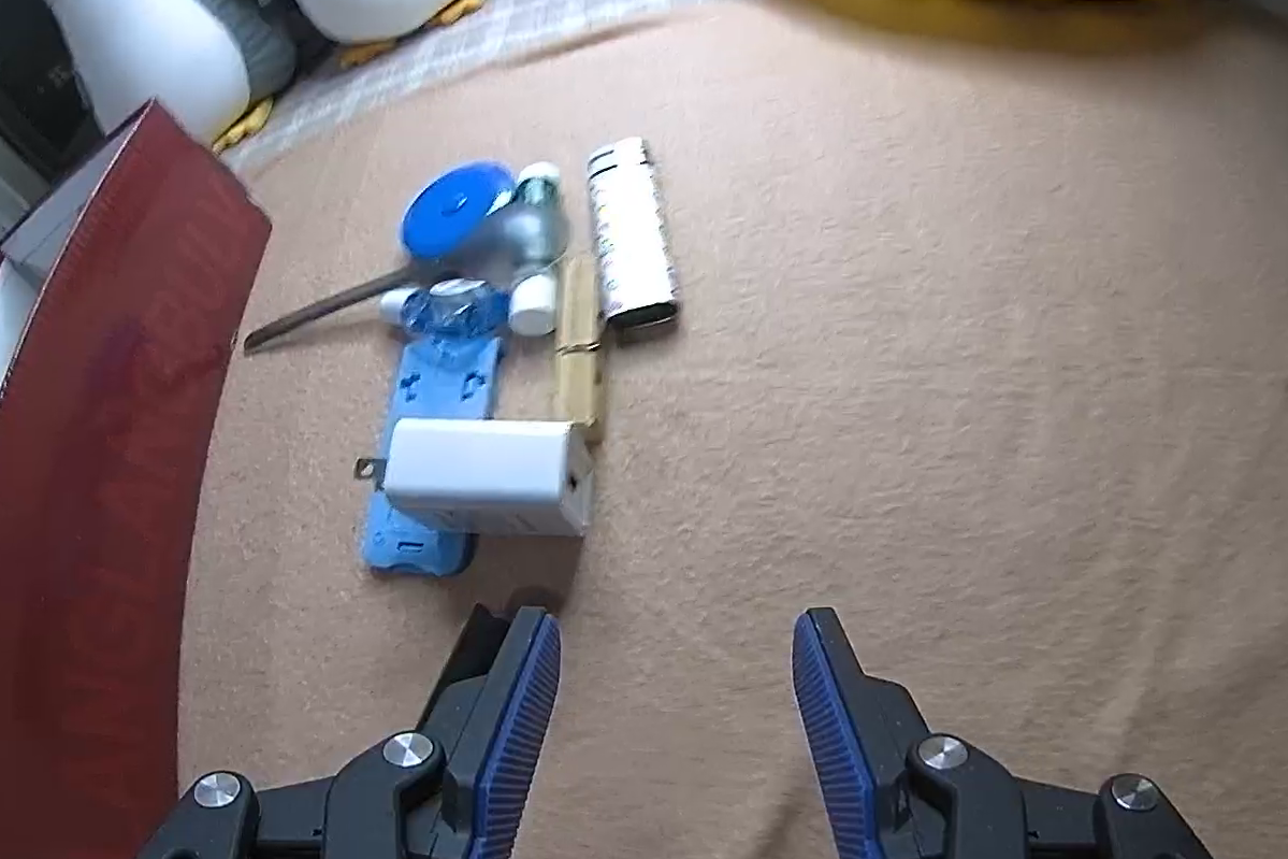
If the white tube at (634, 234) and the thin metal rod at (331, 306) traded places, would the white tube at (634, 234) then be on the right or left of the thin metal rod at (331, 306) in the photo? left
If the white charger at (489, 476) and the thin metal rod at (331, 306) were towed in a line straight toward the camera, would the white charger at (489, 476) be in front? yes
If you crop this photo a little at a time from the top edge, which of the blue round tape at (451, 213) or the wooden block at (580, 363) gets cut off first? the blue round tape
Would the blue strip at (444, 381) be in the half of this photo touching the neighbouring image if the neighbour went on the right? no
